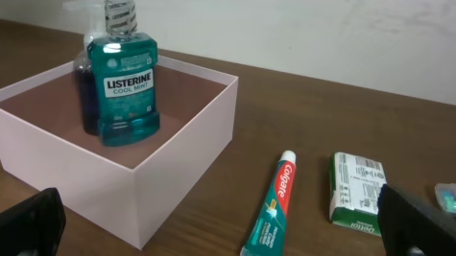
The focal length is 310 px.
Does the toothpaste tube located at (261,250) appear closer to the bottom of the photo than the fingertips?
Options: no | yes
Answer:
yes
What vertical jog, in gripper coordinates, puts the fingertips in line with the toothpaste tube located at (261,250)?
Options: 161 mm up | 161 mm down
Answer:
161 mm down
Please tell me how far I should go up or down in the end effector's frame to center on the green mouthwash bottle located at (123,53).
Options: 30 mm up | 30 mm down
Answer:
30 mm down
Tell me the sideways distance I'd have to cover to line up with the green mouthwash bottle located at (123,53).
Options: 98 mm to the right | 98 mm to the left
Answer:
98 mm to the left
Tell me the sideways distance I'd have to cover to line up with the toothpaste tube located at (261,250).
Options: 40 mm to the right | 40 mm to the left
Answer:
40 mm to the right
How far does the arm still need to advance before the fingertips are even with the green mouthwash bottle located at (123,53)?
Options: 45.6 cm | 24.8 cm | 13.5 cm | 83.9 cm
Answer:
24.8 cm
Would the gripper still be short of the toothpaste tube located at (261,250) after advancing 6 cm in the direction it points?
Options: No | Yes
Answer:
Yes
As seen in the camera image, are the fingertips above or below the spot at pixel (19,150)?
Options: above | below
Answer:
below
